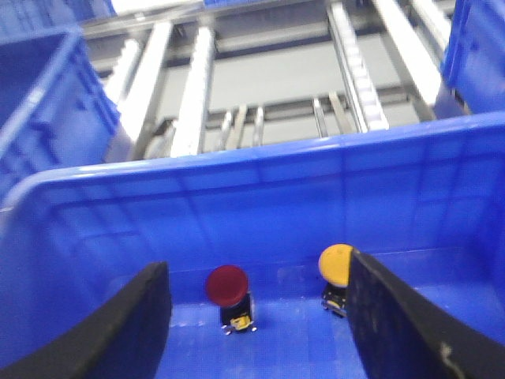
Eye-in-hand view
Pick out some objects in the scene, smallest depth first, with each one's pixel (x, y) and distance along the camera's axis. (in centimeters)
yellow push button: [334, 261], 33.3 cm
red push button: [226, 286], 33.8 cm
blue plastic bin: [427, 200], 35.3 cm
blue plastic bin: [56, 112], 48.2 cm
blue plastic bin: [473, 65], 50.0 cm
metal rail: [366, 108], 57.8 cm
metal rail: [425, 76], 59.3 cm
metal rail: [188, 137], 60.9 cm
metal rail: [133, 109], 67.9 cm
metal rail: [437, 26], 73.8 cm
metal rail: [116, 87], 78.6 cm

